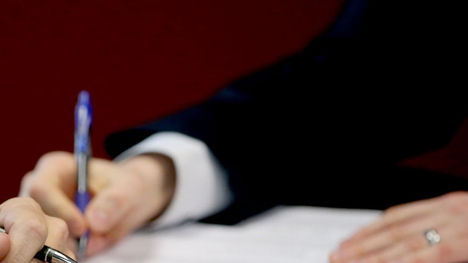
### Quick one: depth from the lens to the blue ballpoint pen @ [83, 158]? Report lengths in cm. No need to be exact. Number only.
96

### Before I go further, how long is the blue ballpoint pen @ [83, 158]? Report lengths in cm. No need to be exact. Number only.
15

